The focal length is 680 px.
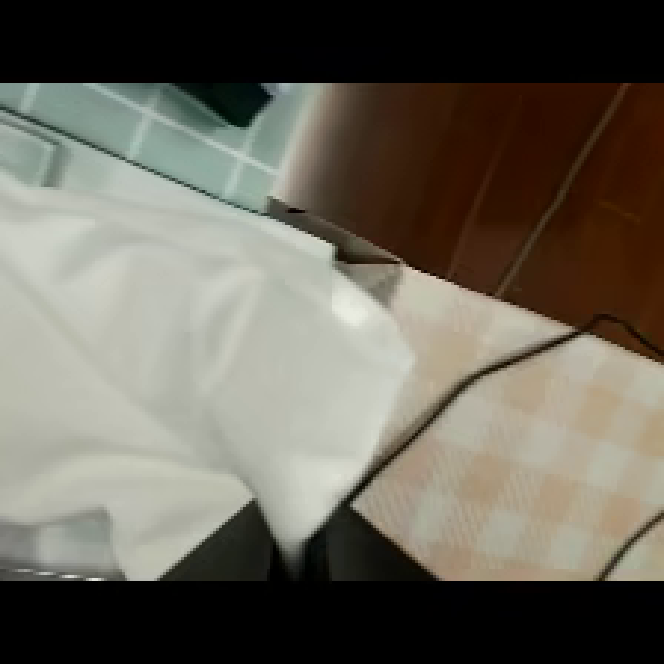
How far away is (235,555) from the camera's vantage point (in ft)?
0.465

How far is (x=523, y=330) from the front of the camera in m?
0.506
